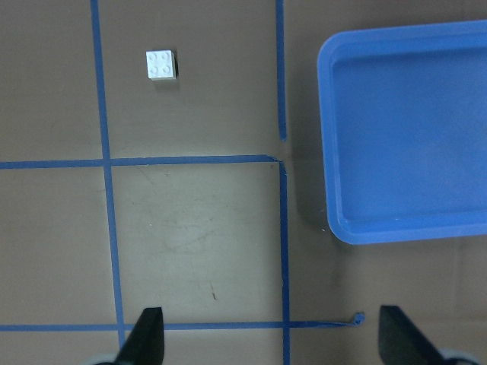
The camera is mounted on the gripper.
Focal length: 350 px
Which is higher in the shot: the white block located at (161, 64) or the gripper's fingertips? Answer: In the shot, the white block located at (161, 64) appears higher than the gripper's fingertips.
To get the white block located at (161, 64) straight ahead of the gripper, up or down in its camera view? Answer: Direction: up.
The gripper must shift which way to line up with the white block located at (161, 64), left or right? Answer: Left.
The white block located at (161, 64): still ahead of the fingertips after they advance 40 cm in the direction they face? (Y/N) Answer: N
